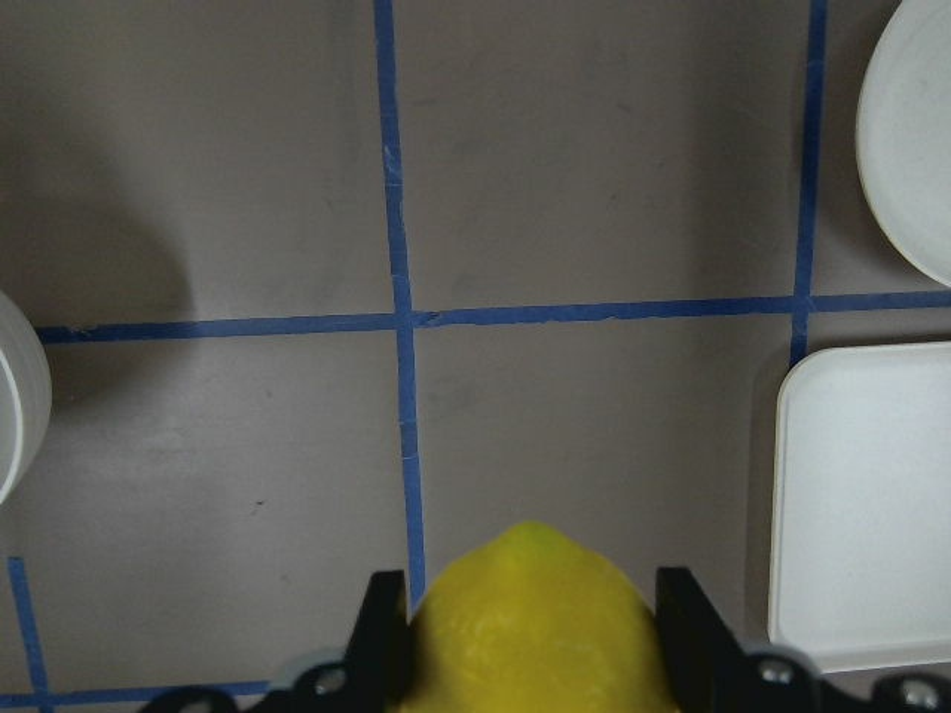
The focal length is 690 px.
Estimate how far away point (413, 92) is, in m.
0.374
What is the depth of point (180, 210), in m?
0.381
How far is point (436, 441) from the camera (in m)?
0.419
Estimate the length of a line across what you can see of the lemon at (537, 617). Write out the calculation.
Actual span: about 5.1 cm
Edge pixels: (413, 617), (651, 617)
Span in the image = 651 - 413 = 238 px
